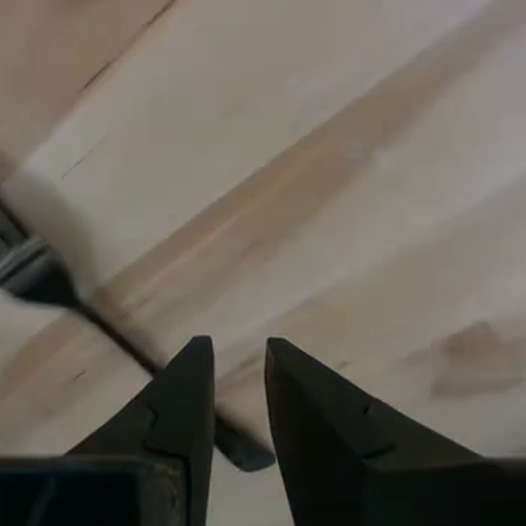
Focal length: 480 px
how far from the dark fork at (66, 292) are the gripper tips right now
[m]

approx. 0.069 m

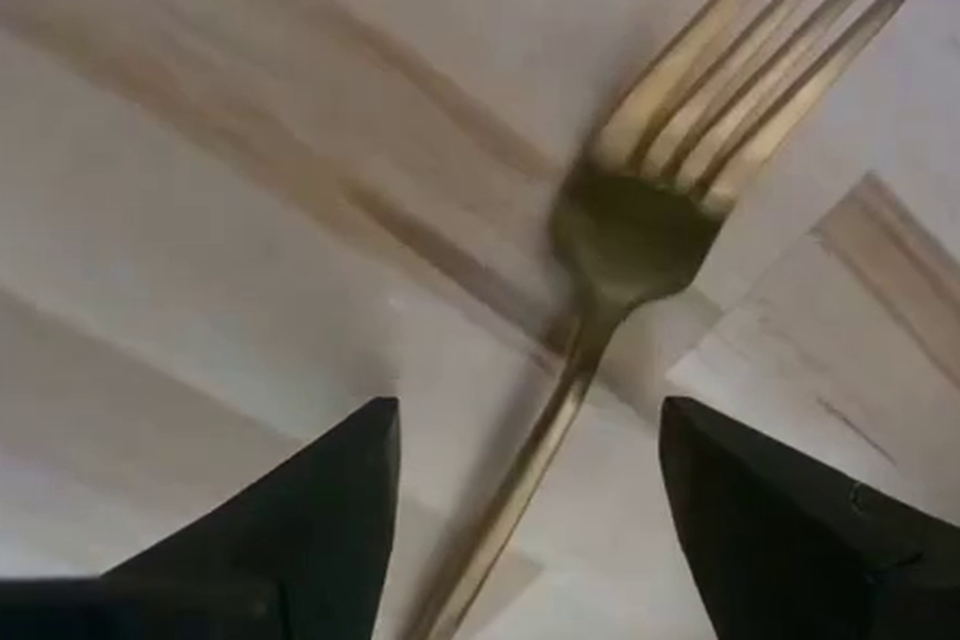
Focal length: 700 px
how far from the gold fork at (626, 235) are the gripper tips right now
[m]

approx. 0.032 m

